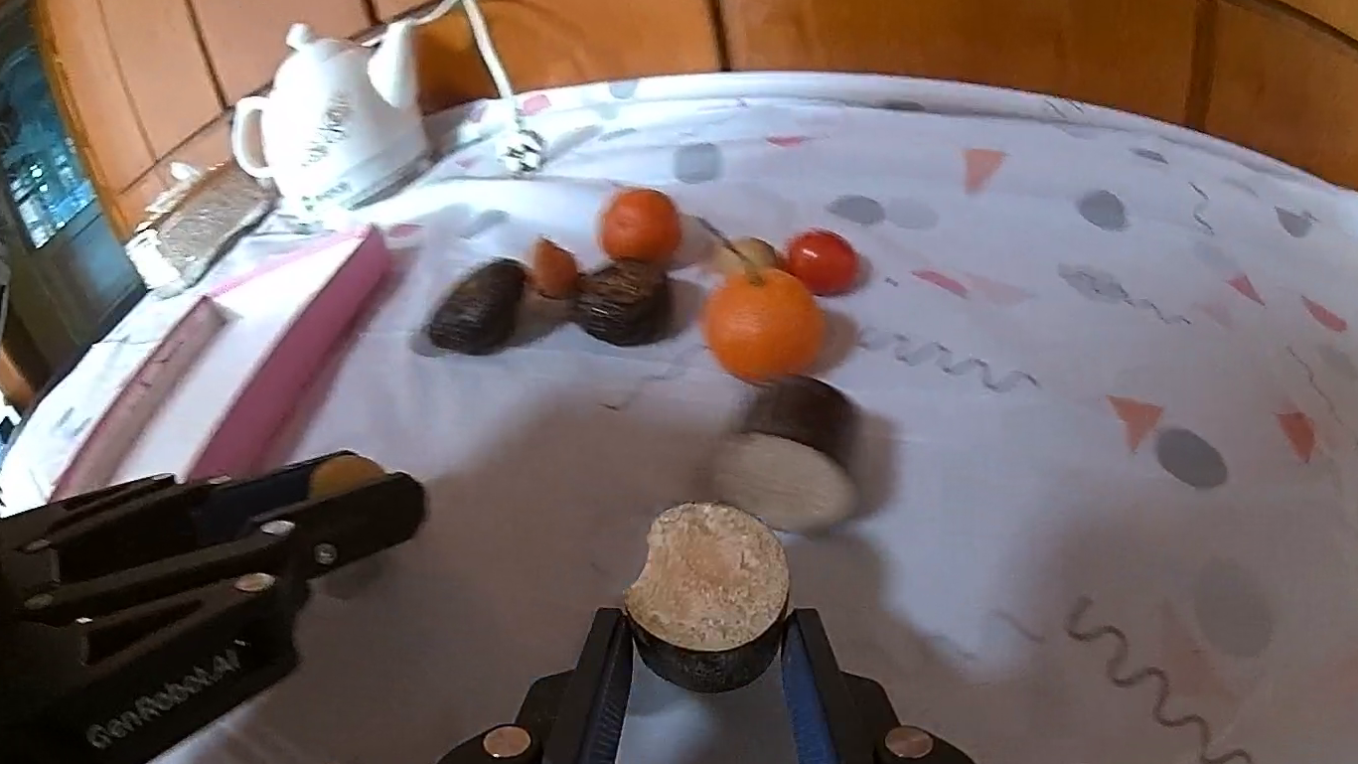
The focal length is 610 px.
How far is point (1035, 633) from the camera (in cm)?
13.1
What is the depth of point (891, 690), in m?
0.13
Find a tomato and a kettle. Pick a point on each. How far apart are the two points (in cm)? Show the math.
Tomato: pixel (820, 259), depth ≈ 23.0 cm
Kettle: pixel (340, 129), depth ≈ 38.8 cm
Offset across the image ≈ 40.1 cm
Depth offset = 38.8 − 23.0 = 15.8 cm
Distance = √(offset across the image² + depth offset²) = √(40.1² + 15.8²) = 43.1 cm
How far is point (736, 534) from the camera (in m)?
0.12
